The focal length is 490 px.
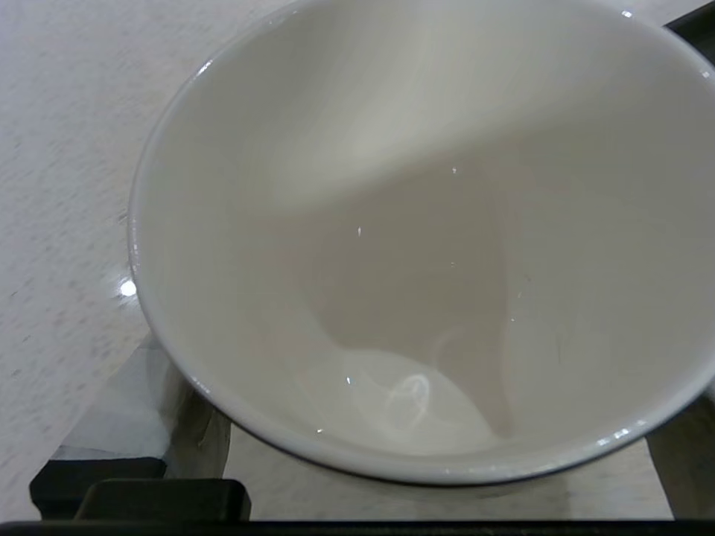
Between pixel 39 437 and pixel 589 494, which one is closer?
pixel 589 494

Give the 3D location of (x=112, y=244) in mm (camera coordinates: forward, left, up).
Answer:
(220, 109, 10)

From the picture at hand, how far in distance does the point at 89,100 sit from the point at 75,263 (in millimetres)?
113

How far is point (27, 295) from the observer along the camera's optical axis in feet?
0.70

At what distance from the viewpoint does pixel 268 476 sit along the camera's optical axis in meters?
0.16

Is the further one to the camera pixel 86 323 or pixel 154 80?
pixel 154 80

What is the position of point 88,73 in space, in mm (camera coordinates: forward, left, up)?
(291, 158, 115)

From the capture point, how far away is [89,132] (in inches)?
10.36

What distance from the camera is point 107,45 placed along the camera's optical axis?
30.2 centimetres

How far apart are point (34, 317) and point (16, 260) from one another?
1.39 inches

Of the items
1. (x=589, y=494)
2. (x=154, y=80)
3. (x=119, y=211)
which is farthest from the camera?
(x=154, y=80)

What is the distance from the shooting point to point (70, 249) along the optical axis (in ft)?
0.73

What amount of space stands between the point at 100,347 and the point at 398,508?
13.1cm

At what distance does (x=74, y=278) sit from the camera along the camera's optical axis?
214mm

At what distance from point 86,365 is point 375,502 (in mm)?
123

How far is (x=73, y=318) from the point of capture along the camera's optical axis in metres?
0.20

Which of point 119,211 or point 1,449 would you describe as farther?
point 119,211

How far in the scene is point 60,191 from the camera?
24.3 centimetres

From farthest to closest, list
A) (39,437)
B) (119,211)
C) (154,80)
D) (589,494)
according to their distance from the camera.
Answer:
(154,80)
(119,211)
(39,437)
(589,494)

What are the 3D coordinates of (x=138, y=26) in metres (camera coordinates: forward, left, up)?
(0.307, 0.136, 0.150)

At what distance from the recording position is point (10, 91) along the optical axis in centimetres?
29.4

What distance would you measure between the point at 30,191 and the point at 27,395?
0.364 feet

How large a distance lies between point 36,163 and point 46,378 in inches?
4.97
